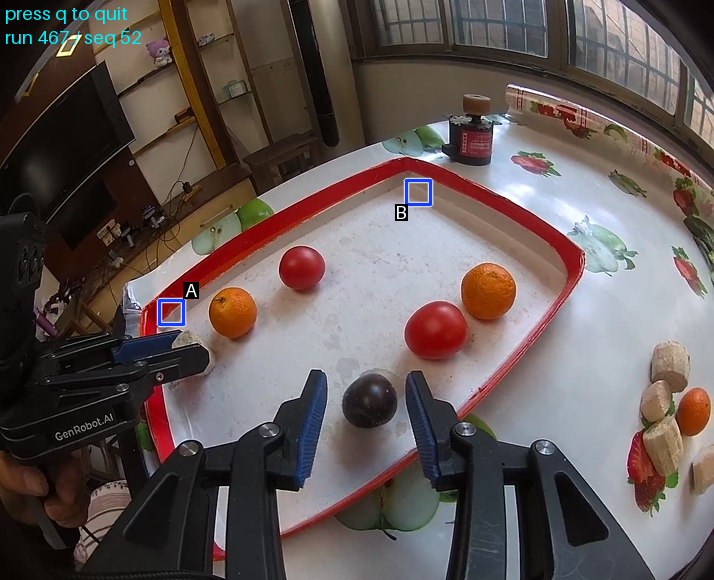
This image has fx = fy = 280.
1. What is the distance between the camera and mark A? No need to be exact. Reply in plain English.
The camera is 20 cm from mark A.
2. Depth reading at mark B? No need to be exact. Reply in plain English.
Roughly 26 cm.
